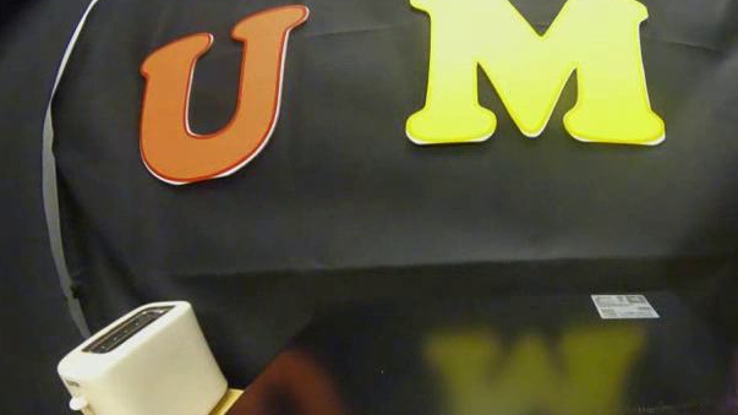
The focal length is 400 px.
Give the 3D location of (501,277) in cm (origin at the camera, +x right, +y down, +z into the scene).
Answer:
(15.6, 9.3, 43.7)

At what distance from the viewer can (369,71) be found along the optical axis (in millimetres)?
483

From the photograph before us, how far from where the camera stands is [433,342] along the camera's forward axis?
23.0cm

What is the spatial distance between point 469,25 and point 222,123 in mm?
356

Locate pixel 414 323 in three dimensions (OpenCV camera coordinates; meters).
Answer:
(0.030, 0.093, 0.266)

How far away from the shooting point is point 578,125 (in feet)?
1.368

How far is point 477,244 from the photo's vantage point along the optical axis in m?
0.445

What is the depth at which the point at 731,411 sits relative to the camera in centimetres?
9.2

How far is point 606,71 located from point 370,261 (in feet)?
1.322

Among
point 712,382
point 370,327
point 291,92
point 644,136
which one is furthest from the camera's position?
point 291,92

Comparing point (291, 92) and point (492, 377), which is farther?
point (291, 92)

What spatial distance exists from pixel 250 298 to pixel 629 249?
0.508 metres

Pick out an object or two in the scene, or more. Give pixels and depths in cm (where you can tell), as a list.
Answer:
- white toaster (143,378)
- black electric oven (512,385): 16.4 cm

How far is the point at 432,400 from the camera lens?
163 millimetres

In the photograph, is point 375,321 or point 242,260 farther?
point 242,260

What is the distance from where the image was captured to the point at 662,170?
38.5 centimetres

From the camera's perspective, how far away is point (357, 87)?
486 millimetres

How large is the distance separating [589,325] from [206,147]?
1.760 ft
